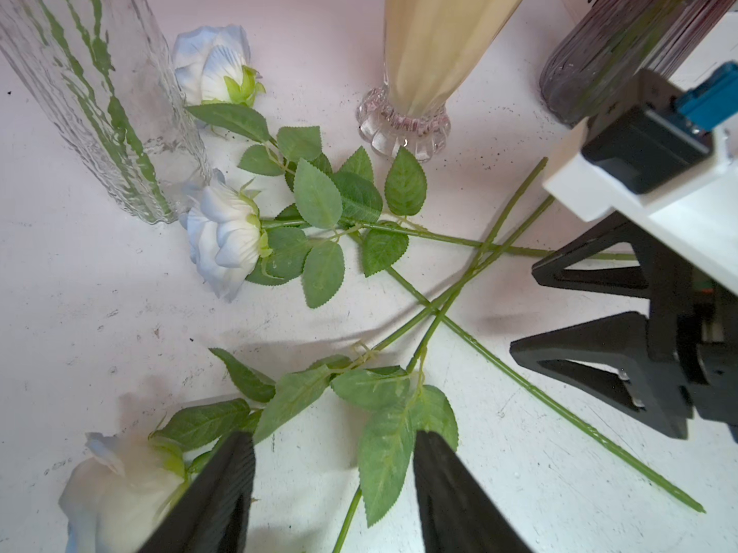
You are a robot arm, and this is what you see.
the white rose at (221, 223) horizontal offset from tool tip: 7.3 cm left
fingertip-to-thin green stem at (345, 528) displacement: 0.9 cm right, 14.9 cm down and 5.7 cm forward
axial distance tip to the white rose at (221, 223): 15.2 cm
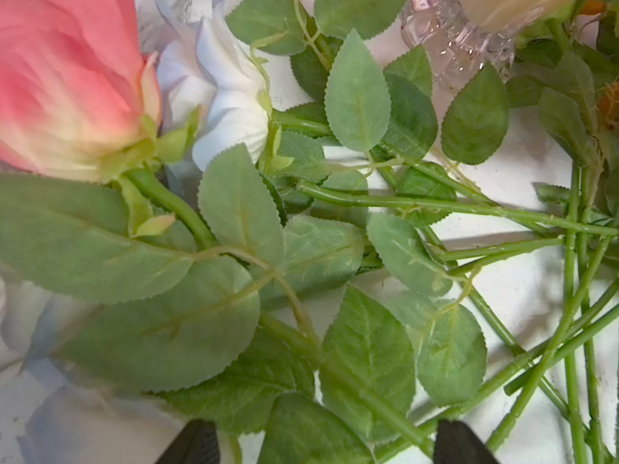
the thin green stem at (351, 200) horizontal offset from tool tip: 1.5 cm right
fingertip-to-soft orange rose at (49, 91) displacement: 7.0 cm left, 6.5 cm up and 4.6 cm forward
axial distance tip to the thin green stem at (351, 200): 12.3 cm
